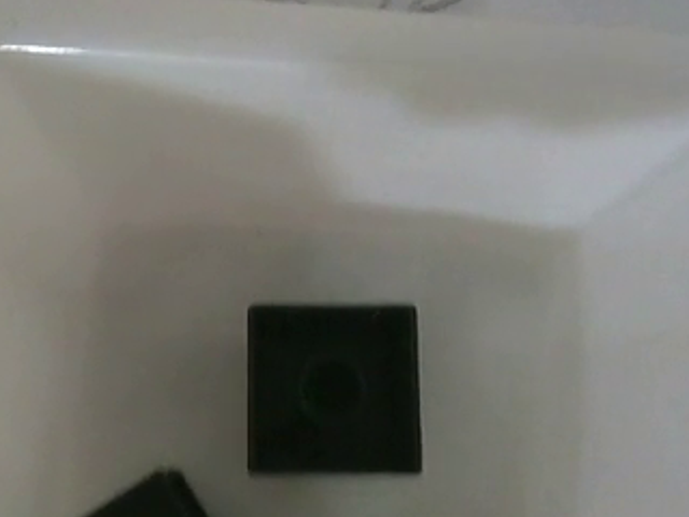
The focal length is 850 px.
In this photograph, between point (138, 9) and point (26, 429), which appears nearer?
point (138, 9)

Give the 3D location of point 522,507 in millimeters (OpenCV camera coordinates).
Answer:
(36, 51, 178)

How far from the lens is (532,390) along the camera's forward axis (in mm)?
184

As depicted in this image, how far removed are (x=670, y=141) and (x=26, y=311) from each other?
0.102 meters

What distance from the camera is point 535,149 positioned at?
13.9 cm

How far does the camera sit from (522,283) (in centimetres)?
18.9

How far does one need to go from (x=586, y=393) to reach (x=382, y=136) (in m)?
0.076

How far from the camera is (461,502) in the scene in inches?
6.98

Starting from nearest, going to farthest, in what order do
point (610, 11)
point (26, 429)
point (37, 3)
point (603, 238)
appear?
point (37, 3), point (26, 429), point (603, 238), point (610, 11)

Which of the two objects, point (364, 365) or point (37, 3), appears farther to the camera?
point (364, 365)

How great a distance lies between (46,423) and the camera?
0.162m

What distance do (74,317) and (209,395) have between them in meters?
0.033

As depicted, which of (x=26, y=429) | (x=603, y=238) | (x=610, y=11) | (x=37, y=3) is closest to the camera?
(x=37, y=3)

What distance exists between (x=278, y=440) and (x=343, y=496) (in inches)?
1.13

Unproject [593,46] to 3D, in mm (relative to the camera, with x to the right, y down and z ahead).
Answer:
(32, -28, 119)

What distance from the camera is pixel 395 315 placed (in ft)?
0.528

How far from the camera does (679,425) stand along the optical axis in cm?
13.1

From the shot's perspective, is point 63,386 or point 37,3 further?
point 63,386

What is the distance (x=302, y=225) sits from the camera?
0.596 feet

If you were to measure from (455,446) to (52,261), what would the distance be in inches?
3.57

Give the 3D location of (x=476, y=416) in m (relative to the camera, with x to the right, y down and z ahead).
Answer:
(0.027, 0.033, 0.182)

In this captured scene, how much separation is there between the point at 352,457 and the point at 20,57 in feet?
0.292

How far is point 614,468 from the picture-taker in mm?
154
